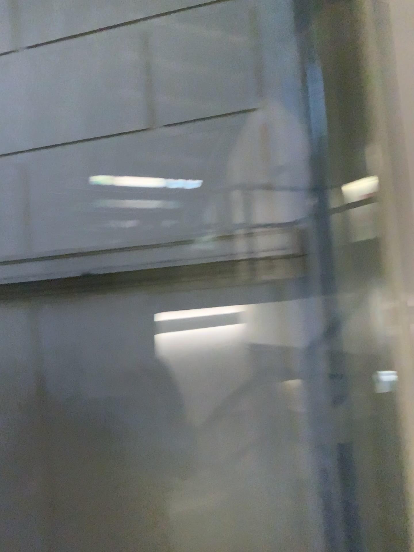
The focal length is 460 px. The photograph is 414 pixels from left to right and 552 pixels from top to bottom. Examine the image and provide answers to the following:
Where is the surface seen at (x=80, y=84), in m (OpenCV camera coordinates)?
(-0.47, -0.69, 1.70)

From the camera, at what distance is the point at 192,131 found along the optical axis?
1604 mm

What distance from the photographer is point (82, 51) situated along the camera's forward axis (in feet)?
5.63

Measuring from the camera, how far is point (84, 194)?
1.68m

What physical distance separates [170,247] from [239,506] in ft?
2.89

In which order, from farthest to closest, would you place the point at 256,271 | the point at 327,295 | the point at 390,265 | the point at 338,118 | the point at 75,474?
1. the point at 75,474
2. the point at 256,271
3. the point at 327,295
4. the point at 338,118
5. the point at 390,265

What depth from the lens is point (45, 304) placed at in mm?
1676

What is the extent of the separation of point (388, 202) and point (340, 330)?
2.24 ft

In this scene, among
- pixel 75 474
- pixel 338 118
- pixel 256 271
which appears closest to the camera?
pixel 338 118

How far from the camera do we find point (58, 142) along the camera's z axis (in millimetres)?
1704

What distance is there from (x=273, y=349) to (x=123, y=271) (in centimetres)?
59

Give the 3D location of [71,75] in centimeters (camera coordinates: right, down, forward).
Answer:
(-50, -72, 171)

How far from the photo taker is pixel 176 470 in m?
1.55

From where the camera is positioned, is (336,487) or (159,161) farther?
(159,161)

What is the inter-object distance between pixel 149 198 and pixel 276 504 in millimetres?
1103

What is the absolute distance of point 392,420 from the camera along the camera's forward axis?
1.27 m

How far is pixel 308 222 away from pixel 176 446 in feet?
2.85

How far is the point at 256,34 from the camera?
61.9 inches

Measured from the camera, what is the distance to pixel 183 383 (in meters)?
1.58

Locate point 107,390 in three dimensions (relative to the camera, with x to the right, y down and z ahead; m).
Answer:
(-0.35, 0.43, 1.62)

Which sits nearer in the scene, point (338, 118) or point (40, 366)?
point (338, 118)

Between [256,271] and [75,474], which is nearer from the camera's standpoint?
[256,271]

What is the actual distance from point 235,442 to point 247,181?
87 cm
